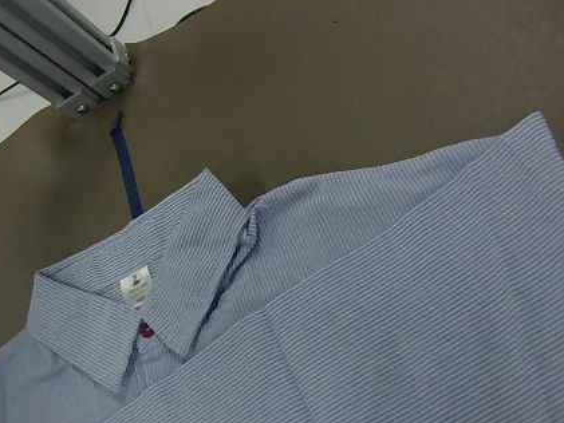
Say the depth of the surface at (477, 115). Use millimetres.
367 millimetres.
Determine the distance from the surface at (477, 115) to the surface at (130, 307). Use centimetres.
26.0 centimetres.
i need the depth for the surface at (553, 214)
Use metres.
0.322 metres.
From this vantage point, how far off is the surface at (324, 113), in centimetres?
41.2 centimetres.
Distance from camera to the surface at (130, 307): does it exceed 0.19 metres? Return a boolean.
True
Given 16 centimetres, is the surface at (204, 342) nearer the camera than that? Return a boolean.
False
